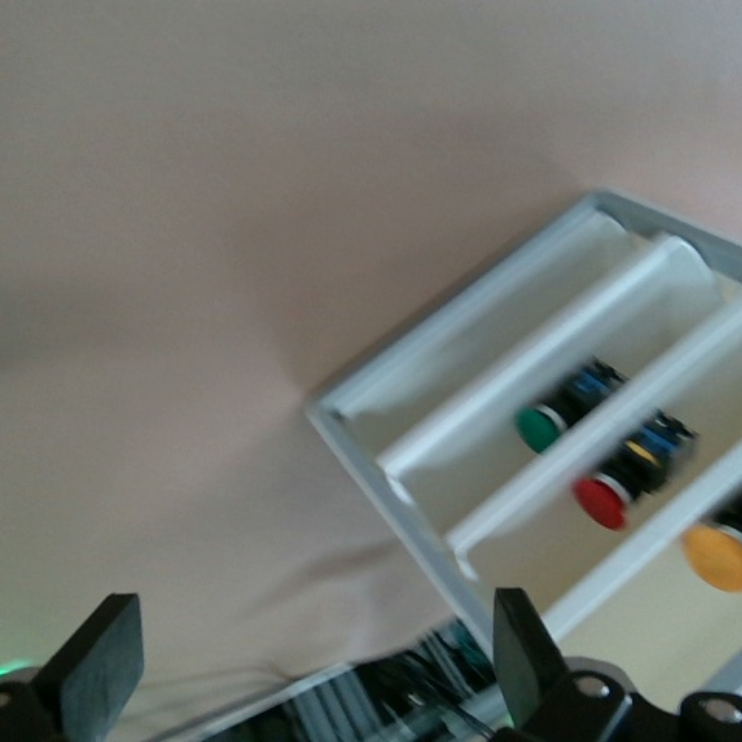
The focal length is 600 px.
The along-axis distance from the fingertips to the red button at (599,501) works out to twenty centimetres.
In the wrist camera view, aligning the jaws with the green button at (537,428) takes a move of thirteen centimetres to the right and zero centimetres up.
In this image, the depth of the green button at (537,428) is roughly forty-two centimetres.
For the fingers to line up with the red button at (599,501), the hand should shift sixteen centimetres to the right.
